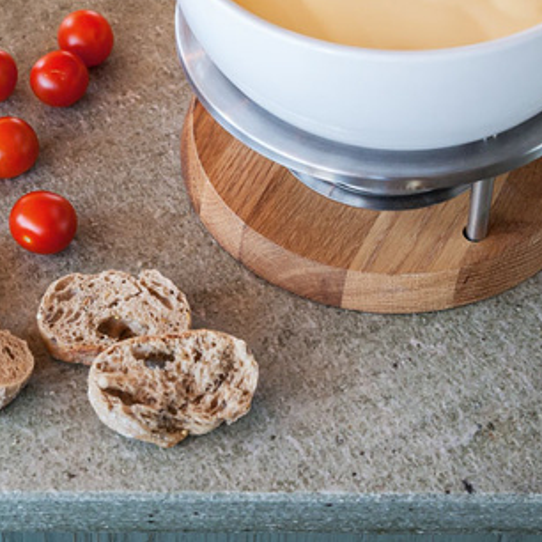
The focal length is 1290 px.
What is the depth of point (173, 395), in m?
0.75
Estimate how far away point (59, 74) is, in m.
0.91
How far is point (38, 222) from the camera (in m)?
0.82
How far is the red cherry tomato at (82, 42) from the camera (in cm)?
93.9
